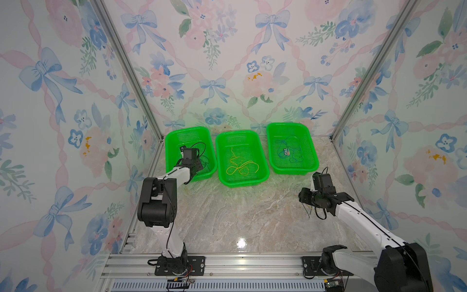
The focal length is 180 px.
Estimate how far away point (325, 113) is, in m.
1.125
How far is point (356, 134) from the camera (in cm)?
104.6
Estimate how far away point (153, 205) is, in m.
0.514
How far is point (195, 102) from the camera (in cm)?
106.3
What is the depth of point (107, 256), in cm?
77.9
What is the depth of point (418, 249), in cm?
41.5
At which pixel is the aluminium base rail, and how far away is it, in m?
(285, 269), 1.103 m
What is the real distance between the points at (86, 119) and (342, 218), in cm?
92.9
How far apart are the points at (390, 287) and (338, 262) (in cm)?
23.3
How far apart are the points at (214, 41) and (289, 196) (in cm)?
84.0
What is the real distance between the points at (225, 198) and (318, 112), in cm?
76.7
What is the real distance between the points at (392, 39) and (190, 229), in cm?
122.8
